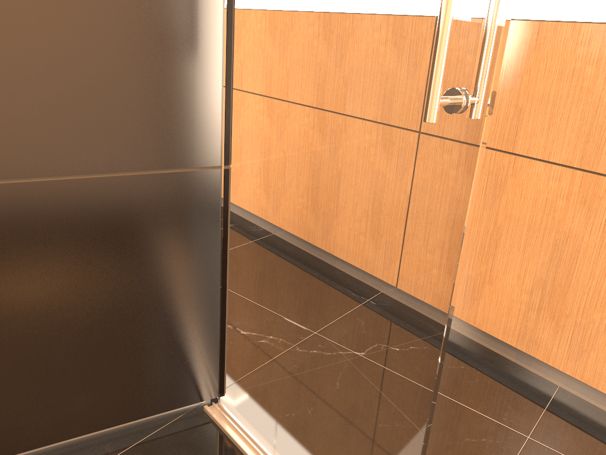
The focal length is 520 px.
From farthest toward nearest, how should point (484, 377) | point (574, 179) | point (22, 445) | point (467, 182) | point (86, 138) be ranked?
point (484, 377)
point (574, 179)
point (22, 445)
point (86, 138)
point (467, 182)

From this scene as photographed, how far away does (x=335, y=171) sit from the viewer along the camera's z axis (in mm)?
1245

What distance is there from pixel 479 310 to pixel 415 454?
136 cm

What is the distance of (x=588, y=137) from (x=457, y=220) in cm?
124

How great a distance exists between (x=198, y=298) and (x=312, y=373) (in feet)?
1.68

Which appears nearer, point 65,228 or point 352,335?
point 352,335

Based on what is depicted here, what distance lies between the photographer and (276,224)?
147 cm

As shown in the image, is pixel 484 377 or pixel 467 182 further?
pixel 484 377

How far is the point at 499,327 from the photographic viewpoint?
7.77 ft

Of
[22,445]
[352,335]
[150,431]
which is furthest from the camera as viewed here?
[150,431]

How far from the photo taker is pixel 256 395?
1723mm

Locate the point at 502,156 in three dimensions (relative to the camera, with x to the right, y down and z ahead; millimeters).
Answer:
(842, -300, 2211)

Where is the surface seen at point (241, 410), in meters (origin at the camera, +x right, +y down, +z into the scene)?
(-0.21, 0.63, 1.82)

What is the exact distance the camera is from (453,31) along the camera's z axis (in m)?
0.94

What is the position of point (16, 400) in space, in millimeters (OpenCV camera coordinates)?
(-860, 520, 1577)

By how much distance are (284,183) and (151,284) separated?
1.91ft

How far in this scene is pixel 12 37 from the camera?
4.14ft

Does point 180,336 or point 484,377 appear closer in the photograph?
point 180,336

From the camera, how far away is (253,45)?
1403 mm

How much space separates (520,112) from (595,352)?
99cm

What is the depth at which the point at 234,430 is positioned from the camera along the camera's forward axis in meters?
1.87

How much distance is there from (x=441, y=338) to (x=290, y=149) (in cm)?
60

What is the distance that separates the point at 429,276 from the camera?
108cm
